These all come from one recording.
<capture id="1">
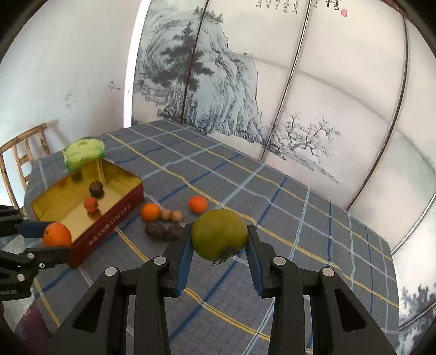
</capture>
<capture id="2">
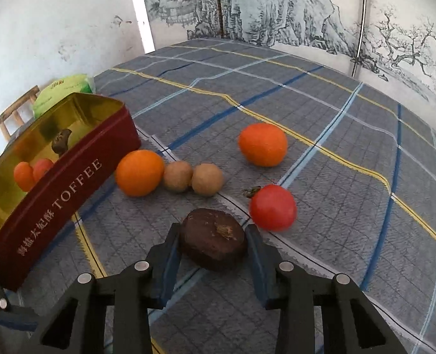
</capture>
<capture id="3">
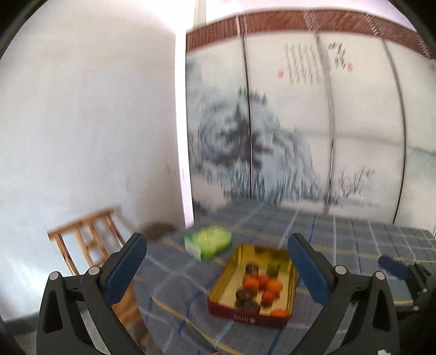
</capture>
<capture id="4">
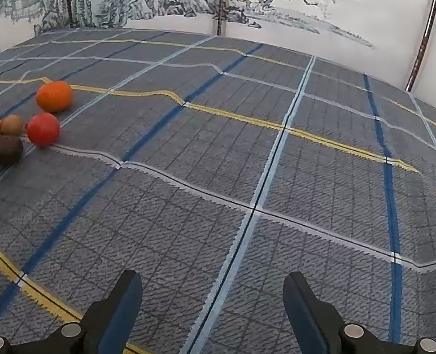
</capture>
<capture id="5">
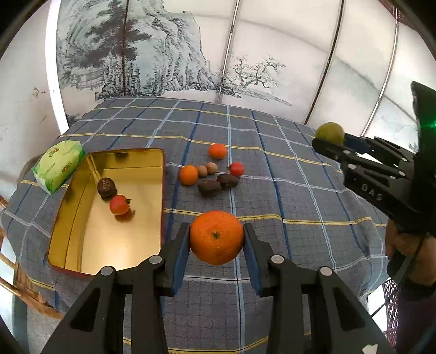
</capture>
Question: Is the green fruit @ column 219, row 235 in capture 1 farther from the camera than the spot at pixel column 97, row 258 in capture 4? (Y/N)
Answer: N

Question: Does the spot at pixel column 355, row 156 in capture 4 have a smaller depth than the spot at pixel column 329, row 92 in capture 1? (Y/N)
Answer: Y

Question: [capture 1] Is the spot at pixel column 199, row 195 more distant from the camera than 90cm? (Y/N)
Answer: N

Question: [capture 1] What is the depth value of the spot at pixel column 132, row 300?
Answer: 17.9cm

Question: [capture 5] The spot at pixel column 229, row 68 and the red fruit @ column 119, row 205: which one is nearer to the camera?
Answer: The red fruit @ column 119, row 205

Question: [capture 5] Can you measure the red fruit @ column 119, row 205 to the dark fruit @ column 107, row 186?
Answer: 5.8cm

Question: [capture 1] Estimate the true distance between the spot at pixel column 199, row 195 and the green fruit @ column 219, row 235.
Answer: 32.3cm

